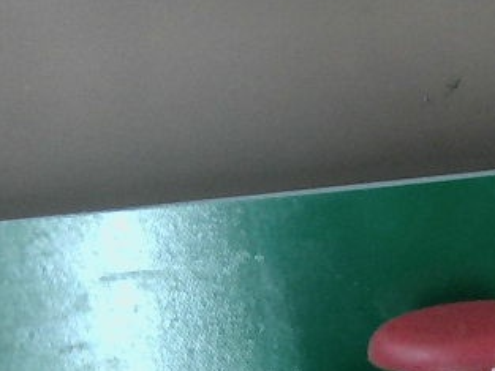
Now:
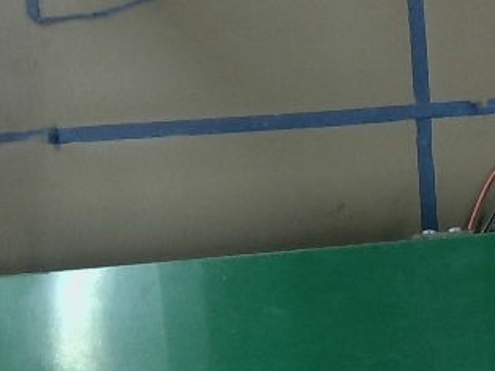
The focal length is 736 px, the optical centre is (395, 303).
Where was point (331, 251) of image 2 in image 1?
[461, 182]
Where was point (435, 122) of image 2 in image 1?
out of view
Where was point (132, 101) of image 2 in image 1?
out of view
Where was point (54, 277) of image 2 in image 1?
out of view
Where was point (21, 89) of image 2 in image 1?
out of view
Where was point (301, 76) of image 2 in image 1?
out of view
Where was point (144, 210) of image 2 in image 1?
[59, 101]
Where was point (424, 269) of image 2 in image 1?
out of view
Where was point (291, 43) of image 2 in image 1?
out of view
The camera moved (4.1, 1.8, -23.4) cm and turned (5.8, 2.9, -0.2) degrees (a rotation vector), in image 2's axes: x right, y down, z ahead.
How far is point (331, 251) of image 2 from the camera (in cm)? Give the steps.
Same point in image 1: (461, 182)
Lens distortion: small
Corrected for the turn = (461, 182) rotated by (-5.8, -2.9, 0.2) degrees = (423, 258)
Shift in x = 423 - 331 = 92 px
Pixels from centre = 423 - 395 = 28 px
Depth = (focal length * move right - pixels from centre * move ahead) / shift = (736 * 4.1 - 28 * (-23.4)) / 92 = (3017.6 - (-655.2)) / 92 = 3672.8 / 92 = 39.9 cm
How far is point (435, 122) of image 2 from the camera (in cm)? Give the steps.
Same point in image 1: out of view, so can't triangulate
Depth: about 46.7 cm
